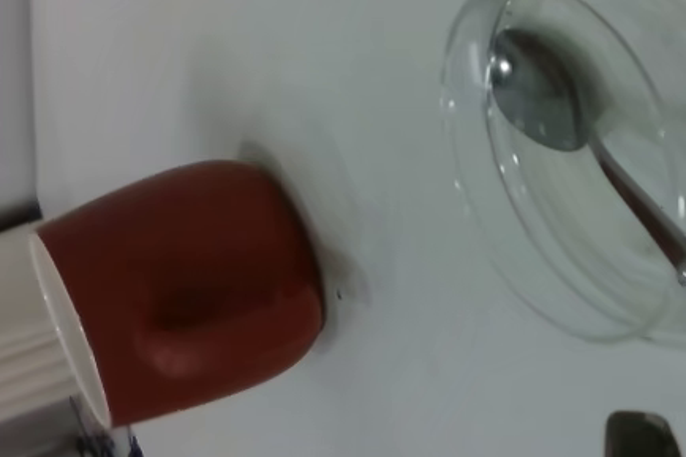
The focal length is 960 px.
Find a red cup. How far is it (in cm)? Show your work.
Location: (179, 280)
Opposite edges: (143, 181), (225, 395)
Apparent size = √((225 − 143)² + (395 − 181)²) = 229 px
True size ≈ 8.7 cm
Distance = focal length × true size ÷ apparent size = 960 × 8.7 ÷ 229 = 36.5 cm
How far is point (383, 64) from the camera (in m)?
0.28
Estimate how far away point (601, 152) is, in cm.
20.9
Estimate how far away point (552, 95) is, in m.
0.21
